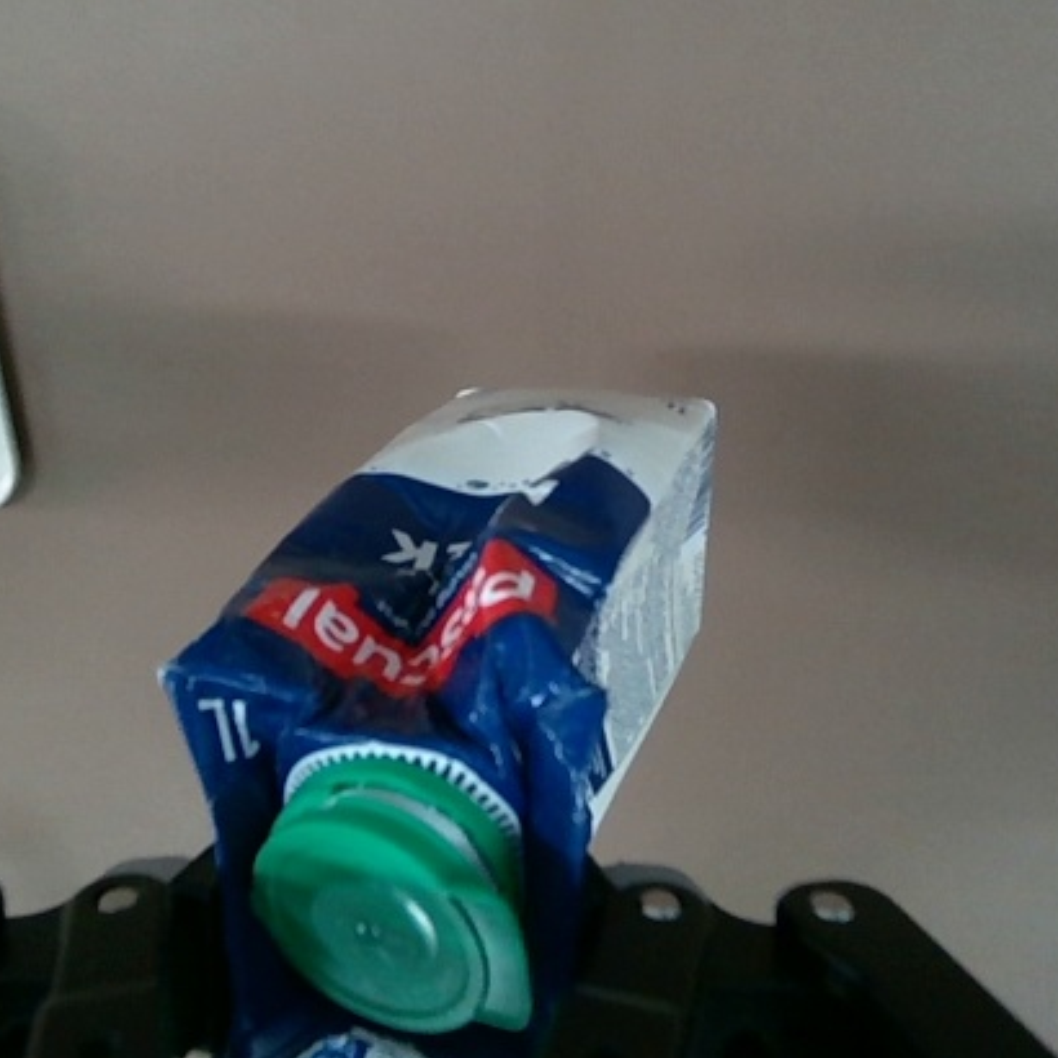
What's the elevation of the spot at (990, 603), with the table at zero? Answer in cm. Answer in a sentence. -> Its height is 0.0 centimetres.
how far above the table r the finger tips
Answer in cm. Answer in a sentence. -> I'd estimate 34.7 centimetres.
